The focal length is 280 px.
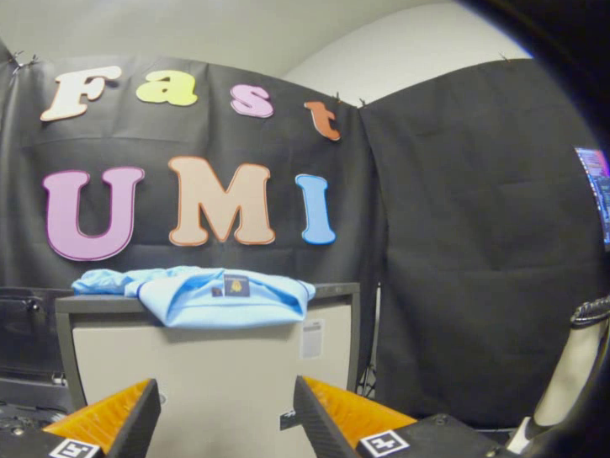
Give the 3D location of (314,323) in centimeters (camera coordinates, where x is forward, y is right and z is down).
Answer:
(31.7, 1.5, 12.9)

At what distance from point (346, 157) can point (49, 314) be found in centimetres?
127.4

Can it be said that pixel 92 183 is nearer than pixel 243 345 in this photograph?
No

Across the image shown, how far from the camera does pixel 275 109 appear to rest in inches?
41.43

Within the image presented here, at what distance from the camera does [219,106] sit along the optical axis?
0.90 meters

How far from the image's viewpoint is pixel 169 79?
32.35 inches

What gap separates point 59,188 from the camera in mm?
533

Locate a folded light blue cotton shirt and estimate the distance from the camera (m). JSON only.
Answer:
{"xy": [201, 293], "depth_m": 0.241}

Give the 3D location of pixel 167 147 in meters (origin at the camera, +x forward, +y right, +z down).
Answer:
(0.729, -0.393, -0.299)

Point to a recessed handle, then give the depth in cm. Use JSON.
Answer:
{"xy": [5, 304], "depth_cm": 36.4}

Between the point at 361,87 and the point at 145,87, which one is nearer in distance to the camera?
the point at 145,87

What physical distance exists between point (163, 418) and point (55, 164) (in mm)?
805

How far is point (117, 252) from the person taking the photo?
59.6 centimetres

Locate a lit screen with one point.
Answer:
[605,195]

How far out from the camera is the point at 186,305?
222mm

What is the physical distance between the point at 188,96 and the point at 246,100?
0.772 feet

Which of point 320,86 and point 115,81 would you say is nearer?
point 115,81

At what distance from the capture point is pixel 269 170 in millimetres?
913

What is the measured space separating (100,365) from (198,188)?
64.1 centimetres

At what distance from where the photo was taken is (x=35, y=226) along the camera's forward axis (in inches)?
19.05
